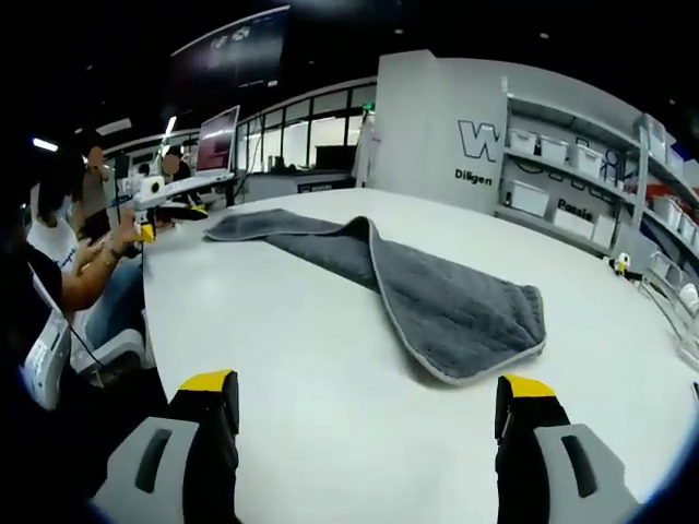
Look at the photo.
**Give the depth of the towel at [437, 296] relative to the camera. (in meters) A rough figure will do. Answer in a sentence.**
The distance from the camera to the towel at [437, 296] is 0.27 meters.

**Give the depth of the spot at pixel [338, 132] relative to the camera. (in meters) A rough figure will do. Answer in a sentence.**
The distance from the camera to the spot at pixel [338, 132] is 3.77 meters.

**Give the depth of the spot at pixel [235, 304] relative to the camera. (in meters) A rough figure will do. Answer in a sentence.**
The distance from the camera to the spot at pixel [235, 304] is 0.26 meters.

